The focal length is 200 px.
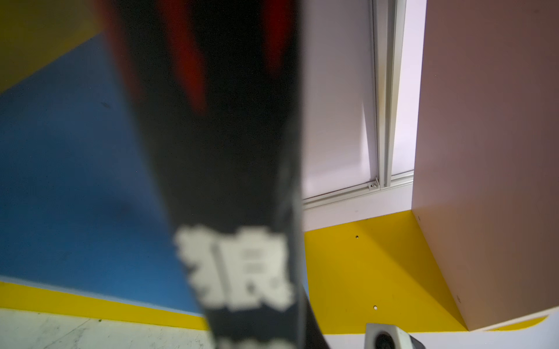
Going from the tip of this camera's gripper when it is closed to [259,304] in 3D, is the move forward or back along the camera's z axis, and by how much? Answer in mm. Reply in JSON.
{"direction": "back", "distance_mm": 29}

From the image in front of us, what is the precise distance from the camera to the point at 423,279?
35.6 cm

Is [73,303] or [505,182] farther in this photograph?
[73,303]

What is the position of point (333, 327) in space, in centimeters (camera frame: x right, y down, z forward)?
(11.5, 28.1, 38.0)

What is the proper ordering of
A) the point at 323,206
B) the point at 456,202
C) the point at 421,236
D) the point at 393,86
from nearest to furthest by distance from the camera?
the point at 456,202 → the point at 393,86 → the point at 421,236 → the point at 323,206

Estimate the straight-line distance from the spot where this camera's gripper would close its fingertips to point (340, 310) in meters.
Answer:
0.381

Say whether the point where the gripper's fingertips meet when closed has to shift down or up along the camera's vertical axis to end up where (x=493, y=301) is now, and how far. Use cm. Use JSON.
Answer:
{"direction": "down", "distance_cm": 8.5}

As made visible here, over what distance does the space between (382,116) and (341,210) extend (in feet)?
1.206

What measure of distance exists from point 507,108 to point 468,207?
0.407 ft

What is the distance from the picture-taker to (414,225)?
0.409 metres

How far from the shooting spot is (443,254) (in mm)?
321

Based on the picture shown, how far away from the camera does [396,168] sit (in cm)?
57.5

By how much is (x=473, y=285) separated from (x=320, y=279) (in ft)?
0.824

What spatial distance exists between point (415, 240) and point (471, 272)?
14.9 centimetres

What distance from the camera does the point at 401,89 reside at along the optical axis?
337mm

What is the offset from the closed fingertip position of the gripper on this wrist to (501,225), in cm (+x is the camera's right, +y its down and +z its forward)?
(20.7, -0.5, 8.4)

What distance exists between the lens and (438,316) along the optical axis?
1.055 feet

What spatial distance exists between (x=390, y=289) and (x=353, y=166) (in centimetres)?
28.3

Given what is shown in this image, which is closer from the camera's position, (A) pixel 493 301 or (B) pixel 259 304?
(B) pixel 259 304

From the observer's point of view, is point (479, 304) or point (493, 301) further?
point (479, 304)

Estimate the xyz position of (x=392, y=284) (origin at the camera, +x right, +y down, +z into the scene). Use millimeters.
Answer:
(224, 200, 372)

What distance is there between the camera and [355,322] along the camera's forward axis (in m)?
0.368

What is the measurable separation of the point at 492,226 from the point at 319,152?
322mm

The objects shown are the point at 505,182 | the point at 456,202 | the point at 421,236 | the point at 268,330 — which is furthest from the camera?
the point at 421,236

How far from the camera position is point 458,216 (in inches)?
9.61

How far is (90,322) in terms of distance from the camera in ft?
0.701

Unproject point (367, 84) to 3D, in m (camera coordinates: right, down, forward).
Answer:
(0.153, -0.135, 0.323)
